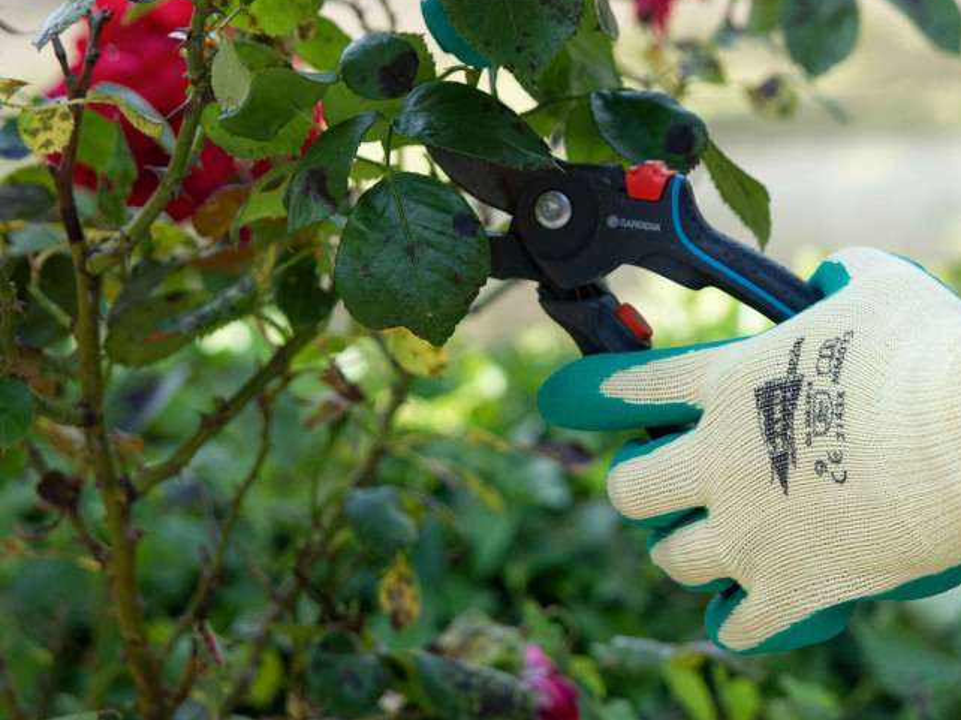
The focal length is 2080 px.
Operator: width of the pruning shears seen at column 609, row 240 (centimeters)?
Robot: 7.2 centimeters
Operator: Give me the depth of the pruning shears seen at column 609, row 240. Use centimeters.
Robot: 76.3 centimeters
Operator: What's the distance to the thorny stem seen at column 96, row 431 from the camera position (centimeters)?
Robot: 73.6 centimeters
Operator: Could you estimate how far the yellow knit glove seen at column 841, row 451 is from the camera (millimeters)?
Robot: 752 millimeters
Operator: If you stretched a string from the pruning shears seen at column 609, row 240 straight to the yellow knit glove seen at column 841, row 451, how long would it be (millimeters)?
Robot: 114 millimeters
